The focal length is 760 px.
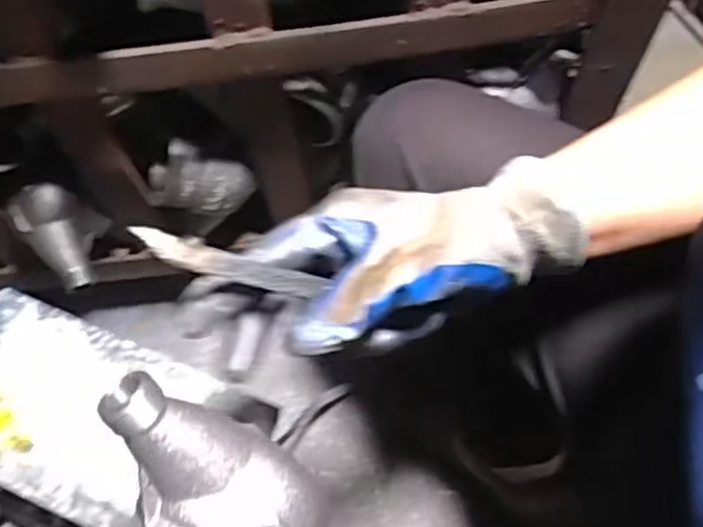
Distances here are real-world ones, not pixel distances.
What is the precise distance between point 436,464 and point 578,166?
0.525m

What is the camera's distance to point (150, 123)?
0.689 m

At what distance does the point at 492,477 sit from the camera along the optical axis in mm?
723

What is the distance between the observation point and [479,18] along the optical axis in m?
0.499

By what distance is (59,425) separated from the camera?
0.547 metres

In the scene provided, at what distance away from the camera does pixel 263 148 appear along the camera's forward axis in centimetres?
63.2

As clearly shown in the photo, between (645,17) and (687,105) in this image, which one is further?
(645,17)

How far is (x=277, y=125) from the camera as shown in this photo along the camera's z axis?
599 mm

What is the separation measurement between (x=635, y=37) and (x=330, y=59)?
8.81 inches

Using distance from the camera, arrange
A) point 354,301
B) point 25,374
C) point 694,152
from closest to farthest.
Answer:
1. point 354,301
2. point 694,152
3. point 25,374

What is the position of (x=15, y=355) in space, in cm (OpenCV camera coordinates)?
(-24.8, 6.8, 57.0)

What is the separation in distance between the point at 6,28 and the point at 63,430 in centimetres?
27.7

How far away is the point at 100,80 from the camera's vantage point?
0.510 m

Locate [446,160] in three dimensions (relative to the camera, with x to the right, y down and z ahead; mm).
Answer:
(63, -68, 493)

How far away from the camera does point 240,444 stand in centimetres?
33.2

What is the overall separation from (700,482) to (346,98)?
0.398m

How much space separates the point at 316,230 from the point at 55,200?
1.293 ft

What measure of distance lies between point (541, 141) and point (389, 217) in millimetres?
193

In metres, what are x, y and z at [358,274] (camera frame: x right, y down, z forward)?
(0.003, 0.004, 0.332)

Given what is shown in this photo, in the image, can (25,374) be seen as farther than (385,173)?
Yes

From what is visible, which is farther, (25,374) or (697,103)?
(25,374)

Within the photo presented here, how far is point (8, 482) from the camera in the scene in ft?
1.746

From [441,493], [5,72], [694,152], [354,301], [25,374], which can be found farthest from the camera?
[441,493]
